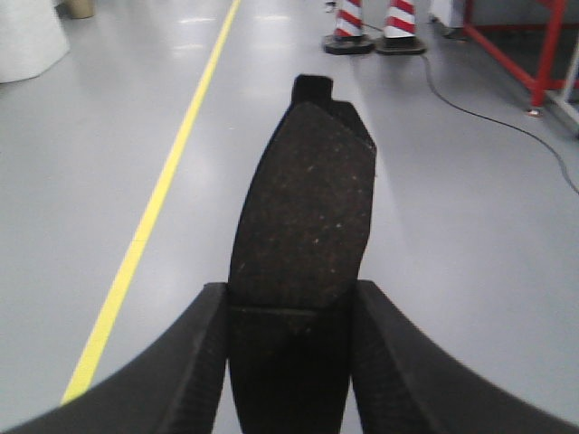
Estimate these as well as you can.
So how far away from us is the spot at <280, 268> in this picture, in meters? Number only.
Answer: 0.12
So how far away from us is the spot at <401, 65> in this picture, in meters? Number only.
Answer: 3.21
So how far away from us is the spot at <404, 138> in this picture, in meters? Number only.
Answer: 2.33
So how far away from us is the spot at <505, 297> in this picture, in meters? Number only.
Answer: 1.44
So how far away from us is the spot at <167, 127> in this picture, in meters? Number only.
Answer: 2.48
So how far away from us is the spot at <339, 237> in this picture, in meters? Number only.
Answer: 0.12
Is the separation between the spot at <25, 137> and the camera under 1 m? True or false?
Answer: False.
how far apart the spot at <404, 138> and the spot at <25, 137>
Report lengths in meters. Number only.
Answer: 2.01
